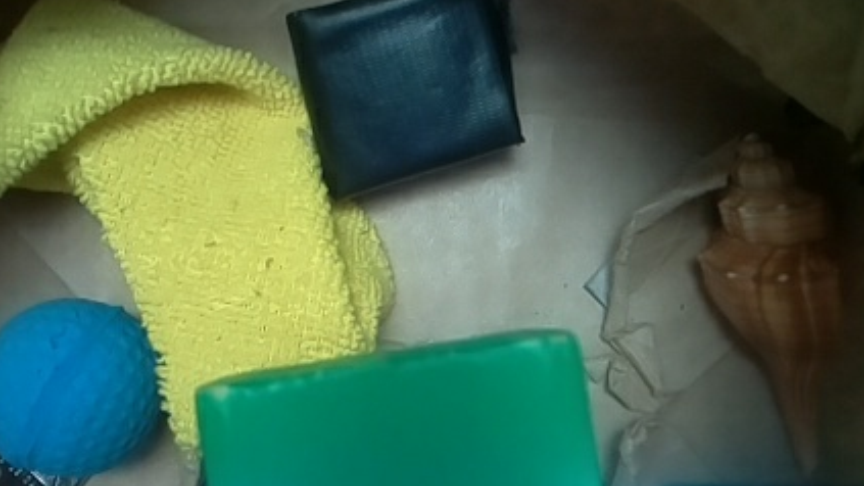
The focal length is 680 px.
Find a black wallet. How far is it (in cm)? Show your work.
Pixel: (407, 70)
Endpoints: (309, 109), (514, 47)
Size in pixels = sqrt((514 - 309)^2 + (109 - 47)^2) = 214 px
Actual size ≈ 4.8 cm
Distance = focal length * actual size / size in pixels = 680 * 4.8 / 214 = 15.3 cm
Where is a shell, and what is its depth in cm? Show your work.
Pixel: (773, 254)
Endpoints: (716, 312), (841, 294)
Size in pixels = sqrt((841 - 716)^2 + (312 - 294)^2) = 126 px
Actual size ≈ 2.8 cm
Distance = focal length * actual size / size in pixels = 680 * 2.8 / 126 = 15.1 cm
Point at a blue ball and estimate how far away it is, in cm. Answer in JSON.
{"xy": [68, 389], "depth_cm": 13.5}
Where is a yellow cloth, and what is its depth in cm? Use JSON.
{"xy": [221, 203], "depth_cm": 14.7}
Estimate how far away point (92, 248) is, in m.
0.17
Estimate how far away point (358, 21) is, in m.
0.14
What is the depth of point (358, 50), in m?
0.14
